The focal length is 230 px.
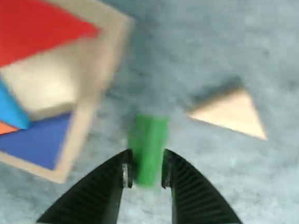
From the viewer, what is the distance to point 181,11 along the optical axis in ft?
0.362

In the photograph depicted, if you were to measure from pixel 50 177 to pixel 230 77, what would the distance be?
0.132 m

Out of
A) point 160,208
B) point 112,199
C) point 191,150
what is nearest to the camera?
point 112,199

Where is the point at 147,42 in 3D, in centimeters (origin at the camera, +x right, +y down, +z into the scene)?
(-0.1, -3.5, 11.8)

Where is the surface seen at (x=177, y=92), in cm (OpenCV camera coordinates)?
(1.5, -1.1, 13.1)

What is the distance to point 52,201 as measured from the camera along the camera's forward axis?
0.608 feet

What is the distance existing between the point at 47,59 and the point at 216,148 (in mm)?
111

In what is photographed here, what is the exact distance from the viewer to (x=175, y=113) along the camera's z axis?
0.452 feet

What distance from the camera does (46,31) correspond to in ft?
0.363

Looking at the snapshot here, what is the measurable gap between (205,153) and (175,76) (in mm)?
58

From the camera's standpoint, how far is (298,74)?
0.400ft

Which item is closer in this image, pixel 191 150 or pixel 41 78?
pixel 41 78

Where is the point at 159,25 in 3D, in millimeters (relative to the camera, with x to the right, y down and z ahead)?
(5, -42, 114)

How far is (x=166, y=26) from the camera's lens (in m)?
0.114

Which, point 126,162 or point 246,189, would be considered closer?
point 126,162

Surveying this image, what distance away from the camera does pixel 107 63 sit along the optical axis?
0.120 meters

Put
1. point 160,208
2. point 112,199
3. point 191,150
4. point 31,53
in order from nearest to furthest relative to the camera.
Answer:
point 112,199 → point 31,53 → point 191,150 → point 160,208

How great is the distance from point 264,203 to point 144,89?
4.88 inches

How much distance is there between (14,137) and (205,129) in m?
0.116

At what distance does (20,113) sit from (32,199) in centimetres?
8.5

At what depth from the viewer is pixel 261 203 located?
0.172 metres

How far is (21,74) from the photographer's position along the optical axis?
0.130 meters

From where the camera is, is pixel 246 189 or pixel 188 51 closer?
pixel 188 51
